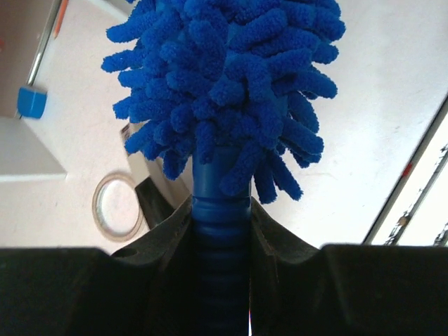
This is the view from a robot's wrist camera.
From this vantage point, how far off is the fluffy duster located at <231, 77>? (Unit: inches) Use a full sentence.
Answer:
Seen from the camera, the fluffy duster located at <231, 77> lies at a depth of 3.8 in.
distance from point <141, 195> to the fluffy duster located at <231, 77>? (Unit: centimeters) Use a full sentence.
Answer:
In the real scene, point <141, 195> and the fluffy duster located at <231, 77> are separated by 22.5 cm, point to point.
